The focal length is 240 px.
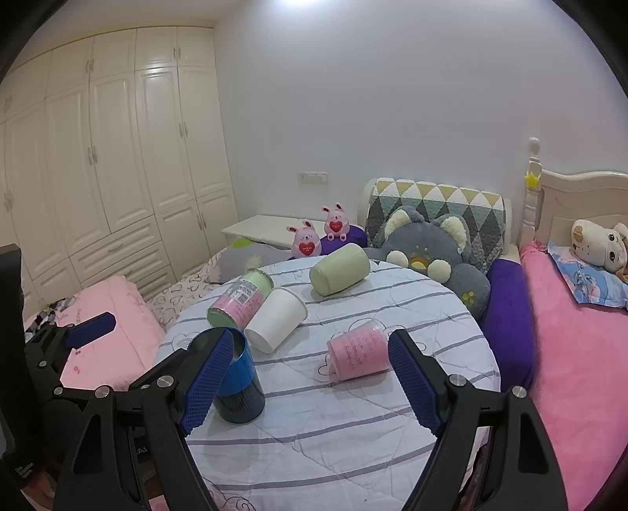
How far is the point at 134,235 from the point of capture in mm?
1479

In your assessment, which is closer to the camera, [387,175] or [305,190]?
[387,175]

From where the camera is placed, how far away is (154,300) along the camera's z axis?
1330 mm

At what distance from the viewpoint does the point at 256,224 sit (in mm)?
1778

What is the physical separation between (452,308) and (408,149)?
985 mm

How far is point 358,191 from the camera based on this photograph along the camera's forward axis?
4.418 feet

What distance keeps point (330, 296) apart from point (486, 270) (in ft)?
2.51

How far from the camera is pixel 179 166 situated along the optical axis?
163.4 cm

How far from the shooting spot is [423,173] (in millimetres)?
1062

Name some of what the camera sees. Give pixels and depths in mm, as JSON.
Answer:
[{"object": "grey plush cushion", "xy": [428, 252], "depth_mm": 857}, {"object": "white wardrobe", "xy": [118, 157], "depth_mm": 1207}, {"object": "pink cup", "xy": [359, 352], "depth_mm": 269}]

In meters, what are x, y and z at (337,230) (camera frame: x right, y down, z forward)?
(0.121, -0.167, 1.055)

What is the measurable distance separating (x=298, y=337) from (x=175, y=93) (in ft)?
6.96

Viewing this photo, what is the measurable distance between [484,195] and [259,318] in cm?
106.9

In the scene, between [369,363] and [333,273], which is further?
[333,273]

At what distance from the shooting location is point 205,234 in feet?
6.53

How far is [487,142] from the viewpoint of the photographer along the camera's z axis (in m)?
0.77

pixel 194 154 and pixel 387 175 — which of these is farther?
pixel 194 154

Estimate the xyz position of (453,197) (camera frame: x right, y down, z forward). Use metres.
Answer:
(0.640, -0.316, 0.911)
